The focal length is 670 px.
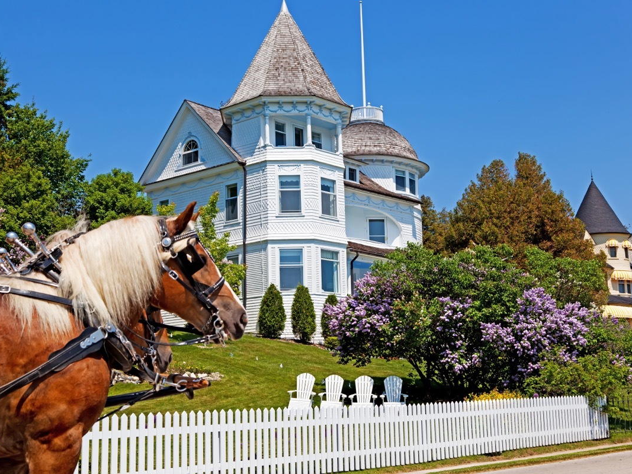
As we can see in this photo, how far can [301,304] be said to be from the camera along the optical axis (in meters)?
30.1

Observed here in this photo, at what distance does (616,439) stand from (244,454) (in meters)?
10.5

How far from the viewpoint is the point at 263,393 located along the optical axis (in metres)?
18.9

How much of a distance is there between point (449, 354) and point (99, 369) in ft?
46.5

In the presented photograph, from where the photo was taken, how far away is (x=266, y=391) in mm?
19199

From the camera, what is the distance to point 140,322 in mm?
5159

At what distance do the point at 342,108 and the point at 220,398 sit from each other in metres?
18.8

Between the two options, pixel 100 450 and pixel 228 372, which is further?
pixel 228 372

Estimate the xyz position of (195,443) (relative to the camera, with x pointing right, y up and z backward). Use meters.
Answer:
(-2.43, -4.17, -13.51)

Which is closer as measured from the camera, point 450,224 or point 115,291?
point 115,291

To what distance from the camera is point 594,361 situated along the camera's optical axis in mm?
17383

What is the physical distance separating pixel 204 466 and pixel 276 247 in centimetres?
2041

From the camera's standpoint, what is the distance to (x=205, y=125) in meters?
34.0

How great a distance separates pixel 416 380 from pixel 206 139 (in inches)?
676

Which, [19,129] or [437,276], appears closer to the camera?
[437,276]

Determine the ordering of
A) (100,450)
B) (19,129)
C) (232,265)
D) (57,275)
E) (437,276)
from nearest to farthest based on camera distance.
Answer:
(57,275) → (100,450) → (437,276) → (232,265) → (19,129)

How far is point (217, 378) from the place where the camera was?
777 inches

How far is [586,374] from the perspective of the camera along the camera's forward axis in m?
16.7

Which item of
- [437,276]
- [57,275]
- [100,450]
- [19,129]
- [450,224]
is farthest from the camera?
[450,224]

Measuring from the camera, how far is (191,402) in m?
17.2

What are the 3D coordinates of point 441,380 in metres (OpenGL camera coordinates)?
(3.65, -4.16, -19.39)

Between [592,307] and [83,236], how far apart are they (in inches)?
728

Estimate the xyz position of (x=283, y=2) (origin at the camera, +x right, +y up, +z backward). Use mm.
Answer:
(-1750, 12625, -35920)
